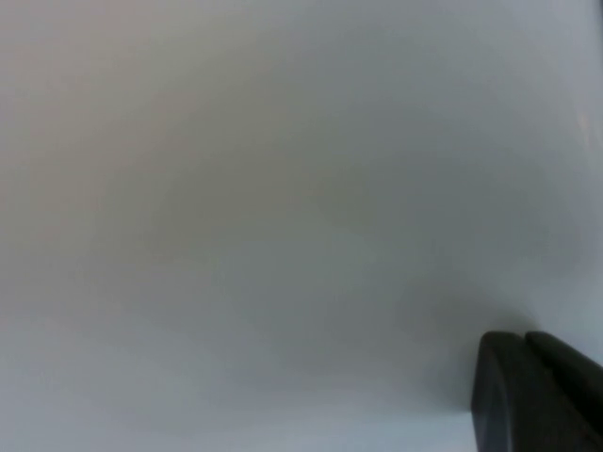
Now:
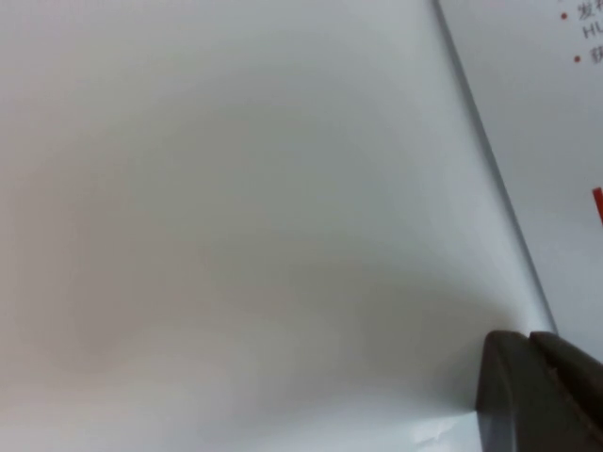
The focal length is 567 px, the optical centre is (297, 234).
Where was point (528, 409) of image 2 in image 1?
on the gripper
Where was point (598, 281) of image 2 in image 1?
out of view
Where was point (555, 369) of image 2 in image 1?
on the gripper
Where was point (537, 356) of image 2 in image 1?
on the gripper
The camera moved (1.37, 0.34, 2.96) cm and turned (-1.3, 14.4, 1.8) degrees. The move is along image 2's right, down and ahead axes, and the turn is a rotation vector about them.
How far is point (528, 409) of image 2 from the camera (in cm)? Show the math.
In image 1: it moves with the camera, so can't triangulate
Depth by eye ≈ 8.2 cm
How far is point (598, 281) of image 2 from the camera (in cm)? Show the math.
In image 1: out of view, so can't triangulate
Depth by eye ≈ 13.1 cm
